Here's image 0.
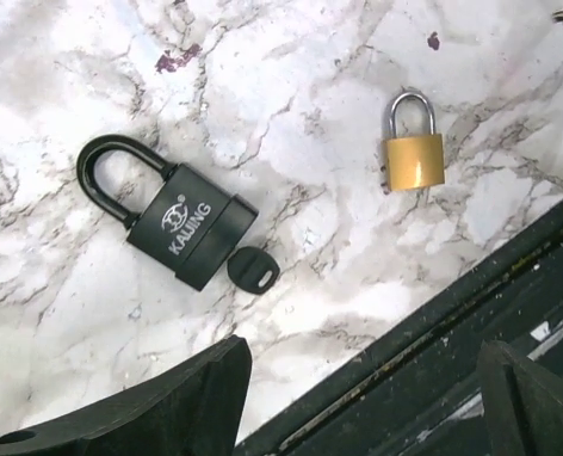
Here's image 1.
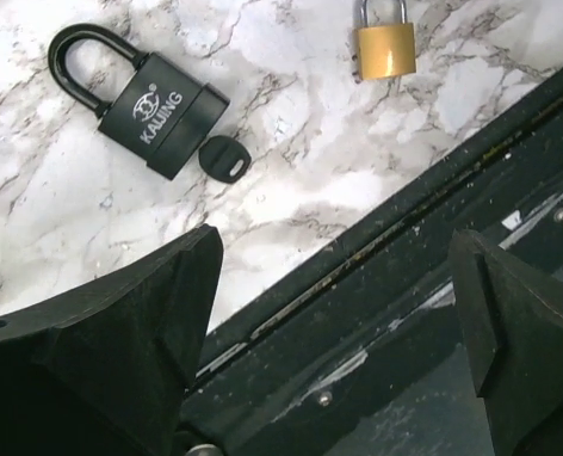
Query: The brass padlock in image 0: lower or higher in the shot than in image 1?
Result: lower
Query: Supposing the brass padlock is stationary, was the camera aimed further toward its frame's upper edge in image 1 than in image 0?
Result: no
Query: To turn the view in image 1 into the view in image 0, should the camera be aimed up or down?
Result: up
